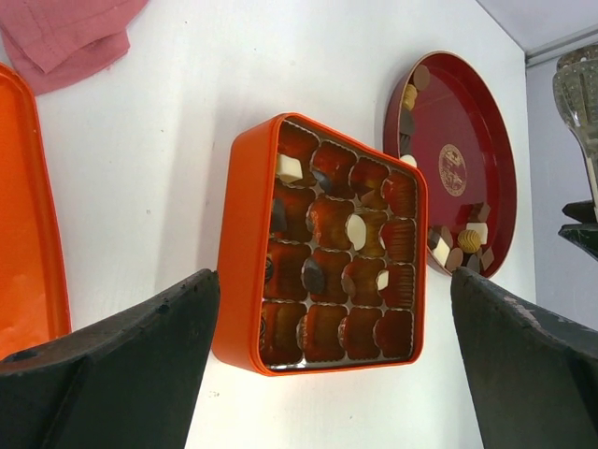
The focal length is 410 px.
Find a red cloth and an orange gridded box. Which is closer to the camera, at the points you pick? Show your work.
Red cloth: at (64, 35), depth ≈ 23.1 cm
Orange gridded box: at (348, 326), depth ≈ 33.1 cm
Compare the depths: 23.1 < 33.1
Closer: red cloth
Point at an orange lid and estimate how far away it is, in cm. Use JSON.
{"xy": [1, 278], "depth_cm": 21.0}
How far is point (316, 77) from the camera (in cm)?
38.9
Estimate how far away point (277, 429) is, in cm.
32.2
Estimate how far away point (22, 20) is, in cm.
21.1
